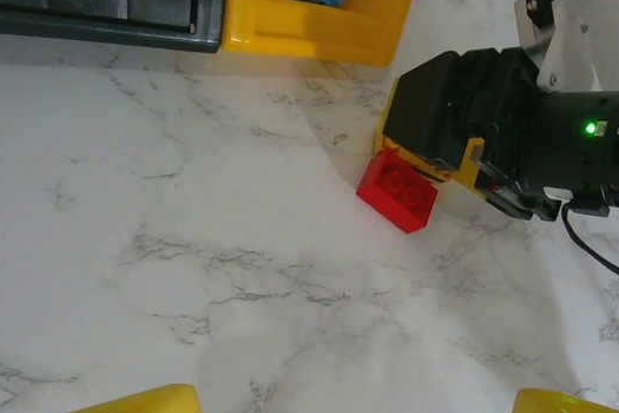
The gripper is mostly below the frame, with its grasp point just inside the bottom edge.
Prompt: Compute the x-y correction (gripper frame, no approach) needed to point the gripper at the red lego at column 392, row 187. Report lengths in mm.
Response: 21 mm to the right and 29 mm down

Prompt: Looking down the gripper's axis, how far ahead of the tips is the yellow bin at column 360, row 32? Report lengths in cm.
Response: approx. 25.0 cm

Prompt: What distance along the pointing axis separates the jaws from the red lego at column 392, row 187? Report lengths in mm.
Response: approx. 215 mm

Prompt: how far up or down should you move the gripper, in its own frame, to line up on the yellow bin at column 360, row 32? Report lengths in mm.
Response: 59 mm up

